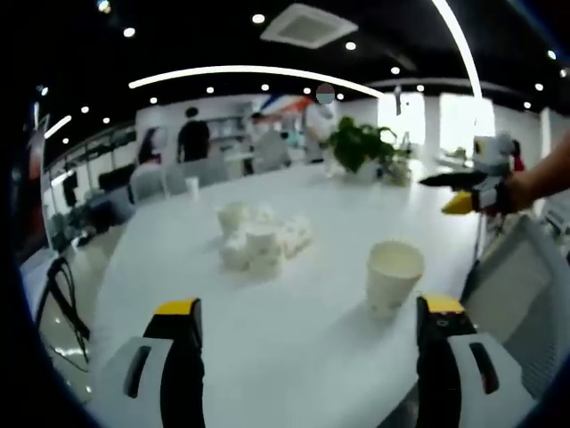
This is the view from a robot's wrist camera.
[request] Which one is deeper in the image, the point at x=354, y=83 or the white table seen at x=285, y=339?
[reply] the point at x=354, y=83
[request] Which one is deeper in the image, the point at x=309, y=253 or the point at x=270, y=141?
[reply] the point at x=270, y=141
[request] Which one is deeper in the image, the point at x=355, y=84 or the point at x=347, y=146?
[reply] the point at x=355, y=84
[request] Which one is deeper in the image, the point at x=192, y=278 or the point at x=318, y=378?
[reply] the point at x=192, y=278
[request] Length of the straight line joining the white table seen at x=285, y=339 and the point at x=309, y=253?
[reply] 7.7 in
